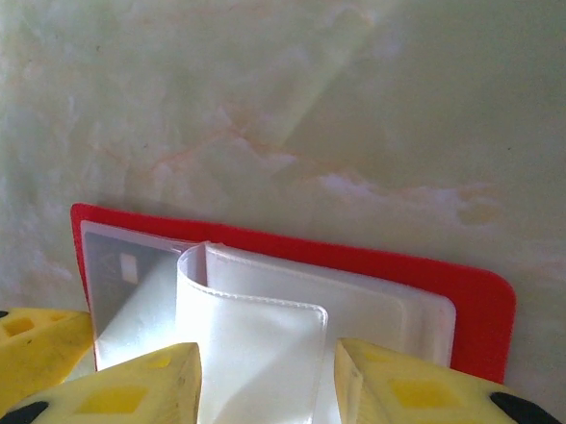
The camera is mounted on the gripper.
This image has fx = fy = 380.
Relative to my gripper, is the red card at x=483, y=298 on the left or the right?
right
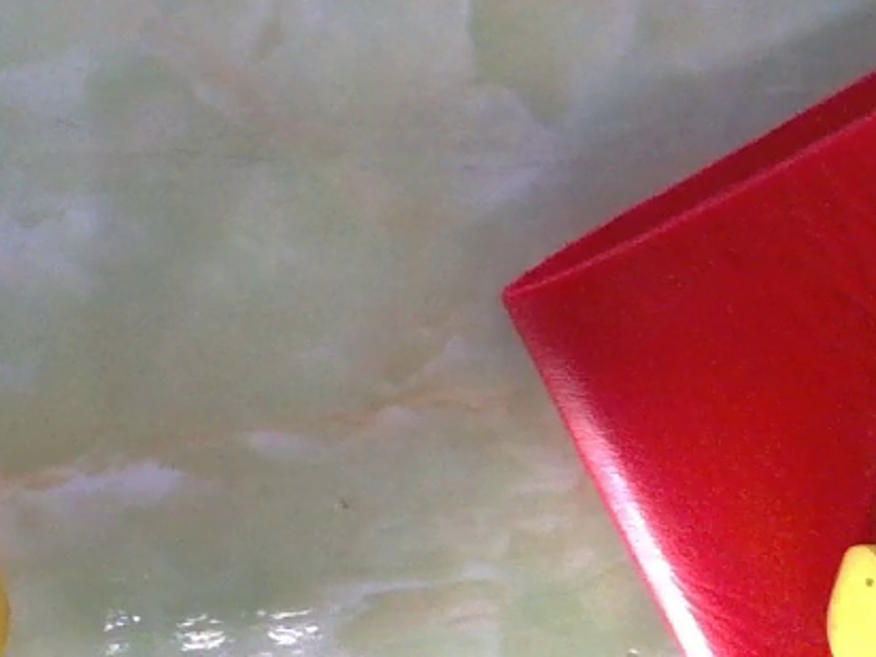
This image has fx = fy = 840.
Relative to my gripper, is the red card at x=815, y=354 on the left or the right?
right
